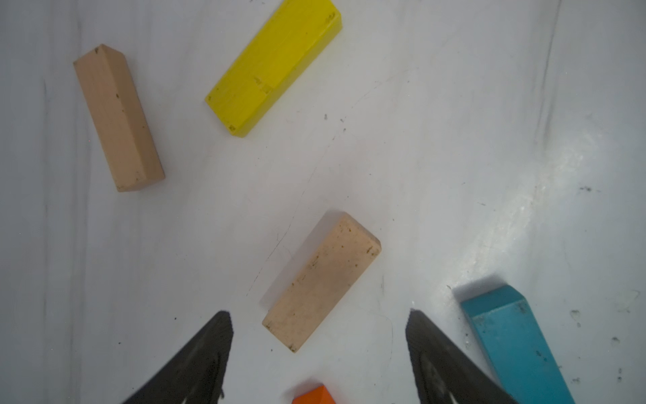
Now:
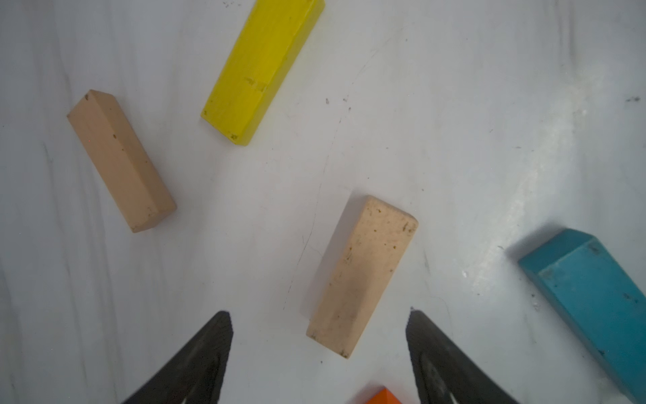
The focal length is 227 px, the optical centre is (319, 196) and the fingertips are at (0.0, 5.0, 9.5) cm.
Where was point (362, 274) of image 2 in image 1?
[323, 282]
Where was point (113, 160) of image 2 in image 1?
[111, 118]
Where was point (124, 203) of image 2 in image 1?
[114, 162]
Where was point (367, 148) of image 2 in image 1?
[352, 170]
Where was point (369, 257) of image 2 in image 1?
[332, 268]
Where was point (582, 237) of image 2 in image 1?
[515, 296]
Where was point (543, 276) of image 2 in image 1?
[476, 321]
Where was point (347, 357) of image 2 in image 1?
[294, 351]
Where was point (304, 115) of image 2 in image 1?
[302, 124]
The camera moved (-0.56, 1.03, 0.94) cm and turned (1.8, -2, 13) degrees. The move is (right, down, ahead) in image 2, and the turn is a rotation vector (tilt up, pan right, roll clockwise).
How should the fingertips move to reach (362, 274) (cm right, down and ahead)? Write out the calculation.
In image 1: (323, 282)
Lens distortion: small
With the camera's turn undone = (323, 282) rotated by (-1.8, 2, -13) degrees = (351, 286)
Parallax in y = 286 - 274 = 12 px
Pixels from centre = 286 - 196 = 90 px
Depth = (focal length · move down - pixels from centre · move ahead) / parallax = (227 · 1.03 - 90 · 0.94) / 12 = (233.81 - 84.6) / 12 = 149.21 / 12 = 12.4 cm
Right of the camera ≈ 2.3 cm
Down from the camera ≈ 4.0 cm
Offset = (right, down, depth) - fingertips = (2.3, 4.0, 12.4) - (0.0, 5.0, 9.5) = (2.3, -1.0, 2.9) cm
Between the fingers? no
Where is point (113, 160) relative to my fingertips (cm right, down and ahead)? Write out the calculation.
In image 1: (111, 118)
Lens distortion: small, but non-square pixels can throw off triangulation
Estimated depth ≈ 15.1 cm
Right of the camera = (x - centre x) · depth / focal length = (113 - 319) · 15.1 / 227 = -13.7 cm
Down from the camera = (y - centre y) · depth / focal length = (160 - 196) · 15.1 / 227 = -2.4 cm
Offset = (right, down, depth) - fingertips = (-13.7, -2.4, 15.1) - (0.0, 5.0, 9.5) = (-13.7, -7.4, 5.6) cm
Between the fingers? no
